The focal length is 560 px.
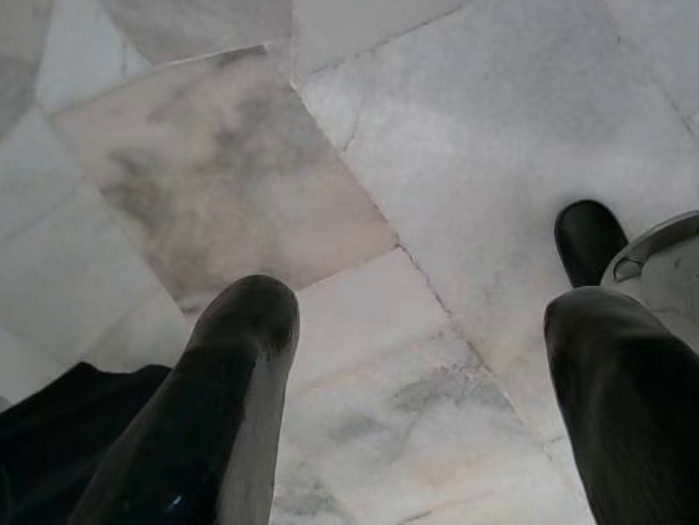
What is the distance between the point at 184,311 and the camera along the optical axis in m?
0.73

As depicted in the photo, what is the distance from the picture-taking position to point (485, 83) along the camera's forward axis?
1.935 feet

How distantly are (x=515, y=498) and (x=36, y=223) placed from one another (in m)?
0.72

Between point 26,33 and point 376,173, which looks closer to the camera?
point 376,173

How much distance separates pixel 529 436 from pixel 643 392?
61.7cm

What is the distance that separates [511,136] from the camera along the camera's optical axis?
59.1 cm

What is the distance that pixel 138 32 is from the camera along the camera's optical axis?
682 millimetres

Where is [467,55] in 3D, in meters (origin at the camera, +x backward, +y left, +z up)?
(-0.590, -0.126, 0.219)

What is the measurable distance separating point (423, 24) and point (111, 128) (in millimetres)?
401

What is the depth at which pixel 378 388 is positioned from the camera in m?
0.67

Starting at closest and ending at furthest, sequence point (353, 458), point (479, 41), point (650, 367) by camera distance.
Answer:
point (650, 367) → point (479, 41) → point (353, 458)

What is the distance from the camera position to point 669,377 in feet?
0.22

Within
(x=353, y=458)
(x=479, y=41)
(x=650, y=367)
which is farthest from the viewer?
(x=353, y=458)

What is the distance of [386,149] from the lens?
62.6 centimetres

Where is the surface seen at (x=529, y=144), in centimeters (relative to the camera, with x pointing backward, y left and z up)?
(-58.7, -19.3, 12.5)

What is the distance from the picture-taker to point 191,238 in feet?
2.32

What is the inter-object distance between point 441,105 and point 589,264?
0.756 ft

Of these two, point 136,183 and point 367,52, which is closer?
point 367,52

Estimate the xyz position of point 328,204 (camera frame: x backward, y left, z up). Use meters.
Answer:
(-0.652, 0.022, 0.067)

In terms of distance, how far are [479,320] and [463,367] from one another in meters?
0.06

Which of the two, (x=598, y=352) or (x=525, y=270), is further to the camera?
(x=525, y=270)

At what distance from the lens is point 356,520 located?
70.5cm

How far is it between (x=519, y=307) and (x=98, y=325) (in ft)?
1.83
